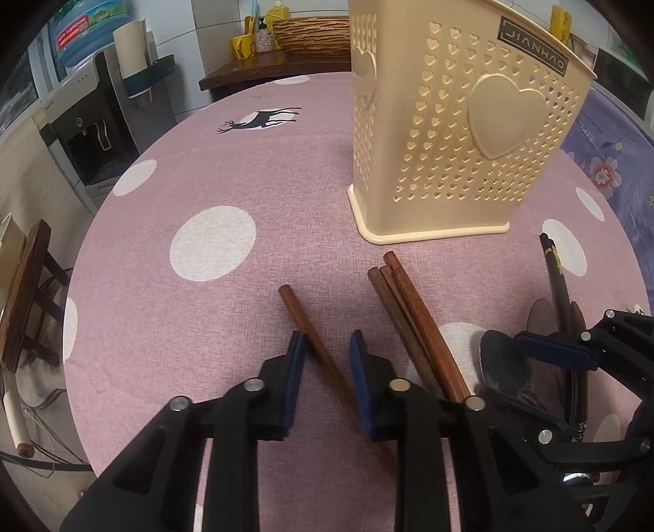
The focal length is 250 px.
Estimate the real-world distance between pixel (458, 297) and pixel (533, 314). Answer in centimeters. Best guess: 6.3cm.
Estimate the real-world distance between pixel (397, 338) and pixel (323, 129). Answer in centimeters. Best guess: 23.3cm.
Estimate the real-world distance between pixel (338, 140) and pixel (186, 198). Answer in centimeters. Best guess: 16.0cm.
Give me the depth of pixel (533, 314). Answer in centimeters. 12.8cm, roughly.
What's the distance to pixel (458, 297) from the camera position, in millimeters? I'd say 141mm.
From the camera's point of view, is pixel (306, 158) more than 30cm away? no
